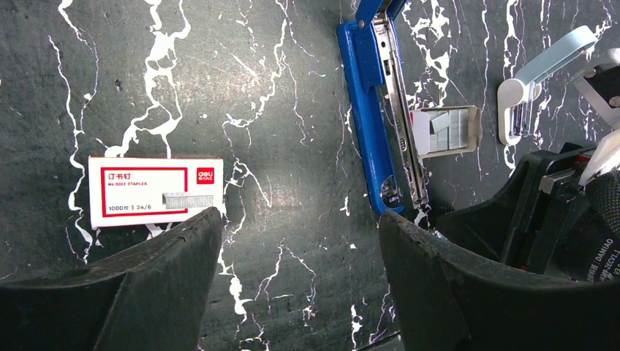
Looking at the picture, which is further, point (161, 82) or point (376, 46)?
point (376, 46)

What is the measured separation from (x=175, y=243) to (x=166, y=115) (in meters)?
0.112

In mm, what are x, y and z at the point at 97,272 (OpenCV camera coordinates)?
(-49, 22, 74)

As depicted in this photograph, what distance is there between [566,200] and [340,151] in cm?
14.0

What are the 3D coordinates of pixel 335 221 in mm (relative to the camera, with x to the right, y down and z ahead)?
(24, 34, 247)

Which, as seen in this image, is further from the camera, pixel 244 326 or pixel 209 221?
pixel 244 326

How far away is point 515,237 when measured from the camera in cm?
20.6

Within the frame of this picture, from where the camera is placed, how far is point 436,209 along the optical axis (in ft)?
0.962

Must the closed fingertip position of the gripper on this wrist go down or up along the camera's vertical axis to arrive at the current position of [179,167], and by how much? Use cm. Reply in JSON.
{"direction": "up", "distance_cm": 2.4}

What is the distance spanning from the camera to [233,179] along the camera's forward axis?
0.683 feet

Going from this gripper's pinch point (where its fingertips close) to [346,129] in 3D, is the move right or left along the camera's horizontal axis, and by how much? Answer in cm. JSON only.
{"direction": "right", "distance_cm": 3.5}

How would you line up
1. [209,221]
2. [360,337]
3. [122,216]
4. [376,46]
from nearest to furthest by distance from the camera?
[209,221] < [122,216] < [376,46] < [360,337]

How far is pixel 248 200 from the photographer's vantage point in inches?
8.44

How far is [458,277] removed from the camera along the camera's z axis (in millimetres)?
75

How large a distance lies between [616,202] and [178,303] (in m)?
0.230

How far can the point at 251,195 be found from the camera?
0.705ft

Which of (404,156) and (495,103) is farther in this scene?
(495,103)

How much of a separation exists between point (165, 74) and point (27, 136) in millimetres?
76

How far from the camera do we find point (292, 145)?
223mm

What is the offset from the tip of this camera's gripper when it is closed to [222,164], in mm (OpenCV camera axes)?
(-46, -26, 39)

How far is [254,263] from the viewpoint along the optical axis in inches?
8.75

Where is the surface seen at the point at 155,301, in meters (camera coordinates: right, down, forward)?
(-0.040, 0.033, 0.085)

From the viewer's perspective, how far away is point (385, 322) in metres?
0.285

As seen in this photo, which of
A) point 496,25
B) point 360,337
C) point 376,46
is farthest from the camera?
point 496,25

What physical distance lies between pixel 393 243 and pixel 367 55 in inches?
5.58

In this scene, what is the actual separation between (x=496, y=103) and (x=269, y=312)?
287 millimetres

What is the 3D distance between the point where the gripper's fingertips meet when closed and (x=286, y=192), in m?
0.078
